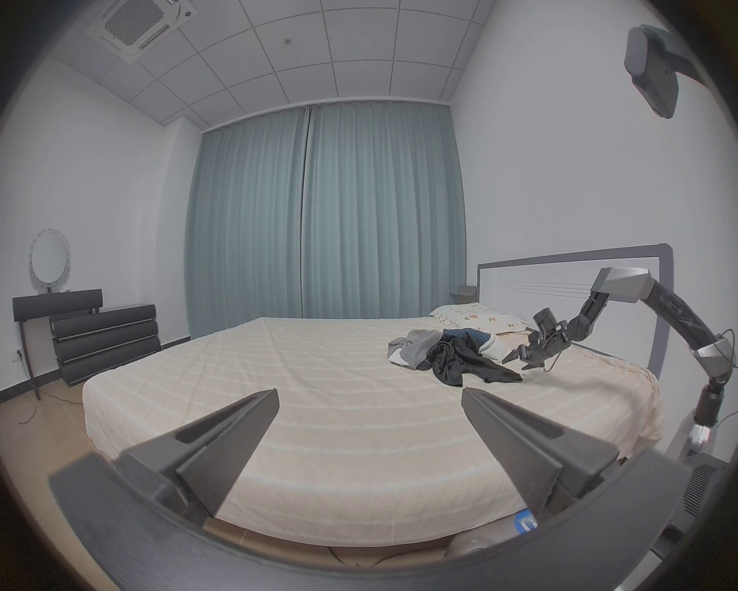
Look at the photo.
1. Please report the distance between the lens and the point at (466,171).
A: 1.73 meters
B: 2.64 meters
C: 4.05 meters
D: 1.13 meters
A
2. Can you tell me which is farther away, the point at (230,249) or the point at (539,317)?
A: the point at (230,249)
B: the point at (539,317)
A
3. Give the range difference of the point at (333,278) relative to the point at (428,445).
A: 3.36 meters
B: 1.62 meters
B
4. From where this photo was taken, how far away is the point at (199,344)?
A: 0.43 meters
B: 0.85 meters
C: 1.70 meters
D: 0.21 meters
B
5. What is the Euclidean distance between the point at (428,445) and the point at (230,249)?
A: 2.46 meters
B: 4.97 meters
A
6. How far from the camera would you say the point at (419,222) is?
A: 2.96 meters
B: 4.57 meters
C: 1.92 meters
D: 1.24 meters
C
